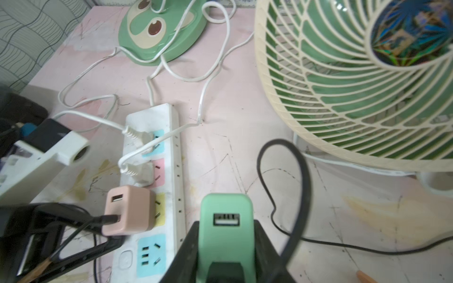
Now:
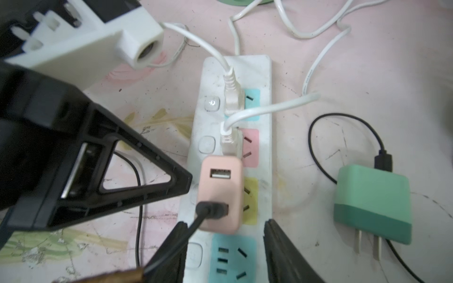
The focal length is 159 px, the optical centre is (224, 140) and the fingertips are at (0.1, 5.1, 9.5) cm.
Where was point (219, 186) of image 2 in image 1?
[115, 205]
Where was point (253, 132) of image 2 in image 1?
[161, 161]
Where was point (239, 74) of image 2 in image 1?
[148, 122]
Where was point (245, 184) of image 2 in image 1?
[156, 198]
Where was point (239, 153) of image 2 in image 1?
[150, 178]
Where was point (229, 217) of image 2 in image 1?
[120, 222]
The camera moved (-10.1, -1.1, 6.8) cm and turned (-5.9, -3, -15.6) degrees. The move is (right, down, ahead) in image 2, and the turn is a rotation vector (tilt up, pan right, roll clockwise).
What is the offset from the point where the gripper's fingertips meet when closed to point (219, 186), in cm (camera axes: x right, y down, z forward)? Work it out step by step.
Match in image 1: (115, 205)
Lens distortion: small
Corrected for the turn = (115, 205) rotated by (5.9, 3, 15.6) degrees = (119, 157)
Disparity in x = 119 − 219 = -100 px
Pixels from centre = 119 − 224 = -105 px
Depth = (focal length × move right − pixels from centre × move ahead) / disparity = (159 × (-10.1) − (-105) × 6.8) / (-100) = (-1605.9 − (-714)) / (-100) = -891.9 / (-100) = 8.9 cm
Right of the camera ≈ -0.3 cm
Down from the camera ≈ 2.4 cm
From the fingertips = (right, down, depth) − fingertips = (-0.3, 2.4, 8.9) − (0.1, 5.1, 9.5) = (-0.4, -2.7, -0.6) cm
Between the fingers? no
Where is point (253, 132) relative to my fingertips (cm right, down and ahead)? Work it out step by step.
Match in image 1: (161, 161)
Lens distortion: small
Corrected for the turn = (161, 161) rotated by (5.9, 3, 15.6) degrees = (169, 128)
Disparity in x = 169 − 253 = -84 px
Pixels from centre = 169 − 224 = -55 px
Depth = (focal length × move right − pixels from centre × move ahead) / disparity = (159 × (-10.1) − (-55) × 6.8) / (-84) = (-1605.9 − (-374)) / (-84) = -1231.9 / (-84) = 14.7 cm
Right of the camera ≈ 2.8 cm
Down from the camera ≈ -0.6 cm
From the fingertips = (right, down, depth) − fingertips = (2.8, -0.6, 14.7) − (0.1, 5.1, 9.5) = (2.7, -5.7, 5.2) cm
Between the fingers? no
